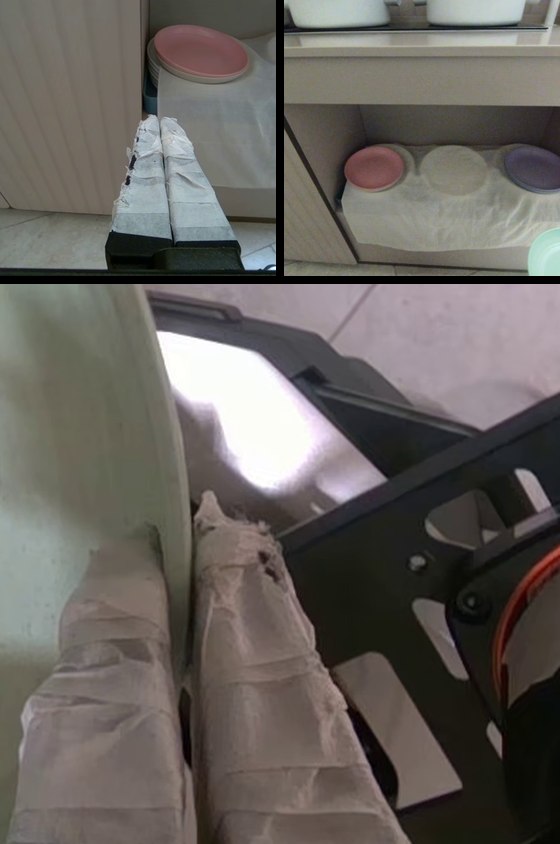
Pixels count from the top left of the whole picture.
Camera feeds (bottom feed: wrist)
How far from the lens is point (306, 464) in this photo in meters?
0.509

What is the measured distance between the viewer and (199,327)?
0.497 metres

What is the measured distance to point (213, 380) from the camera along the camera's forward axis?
1.630 feet

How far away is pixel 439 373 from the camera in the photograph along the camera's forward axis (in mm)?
723

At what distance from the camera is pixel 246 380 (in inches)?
19.68

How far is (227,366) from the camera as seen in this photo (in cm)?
49.8

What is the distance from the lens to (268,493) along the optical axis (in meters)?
0.510

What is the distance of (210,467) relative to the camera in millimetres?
513

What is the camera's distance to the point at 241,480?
509 mm
